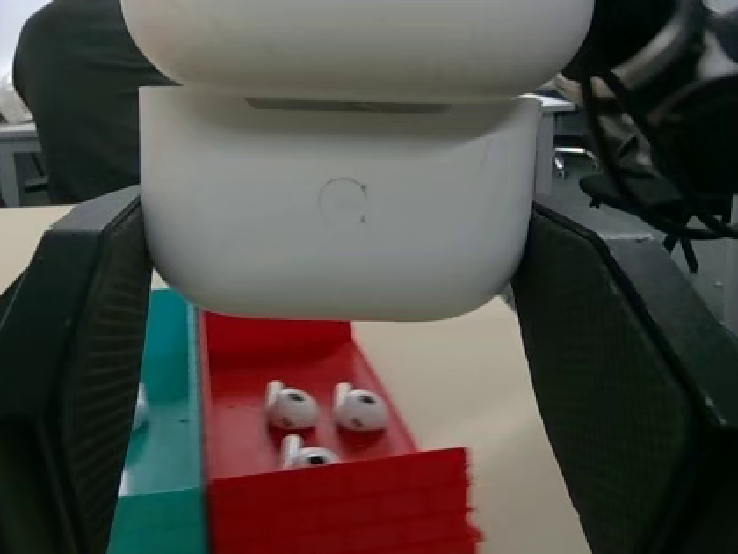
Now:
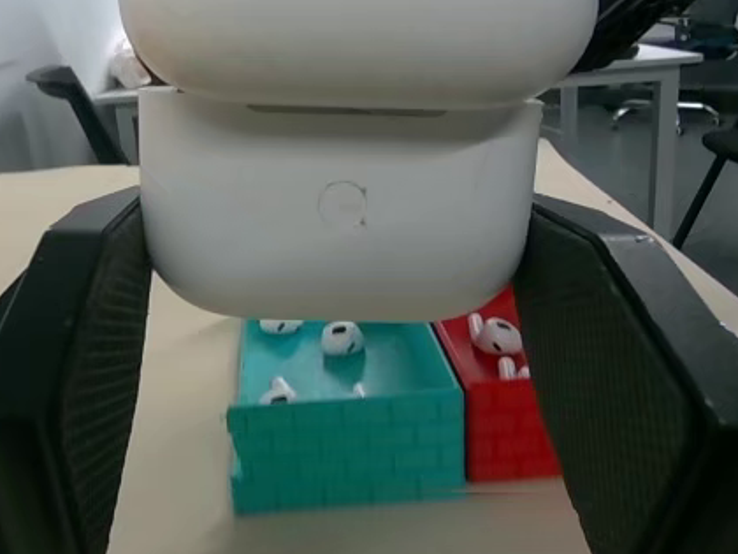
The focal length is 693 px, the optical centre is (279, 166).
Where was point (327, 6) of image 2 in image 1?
moved
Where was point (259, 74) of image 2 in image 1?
moved
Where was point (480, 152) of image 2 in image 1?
moved
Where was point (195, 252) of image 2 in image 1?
moved
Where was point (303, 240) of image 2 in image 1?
moved
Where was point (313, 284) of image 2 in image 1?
moved
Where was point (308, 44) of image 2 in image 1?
moved
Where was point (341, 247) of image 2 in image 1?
moved
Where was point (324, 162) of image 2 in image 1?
moved
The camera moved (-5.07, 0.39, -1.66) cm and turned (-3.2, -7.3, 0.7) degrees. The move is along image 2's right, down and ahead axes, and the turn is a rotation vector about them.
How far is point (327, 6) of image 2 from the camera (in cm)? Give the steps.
Same point in image 1: it moved, so can't triangulate
Depth by eye ~ 7.2 cm
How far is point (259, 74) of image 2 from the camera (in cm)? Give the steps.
Same point in image 1: it moved, so can't triangulate
Depth by eye ~ 7.6 cm
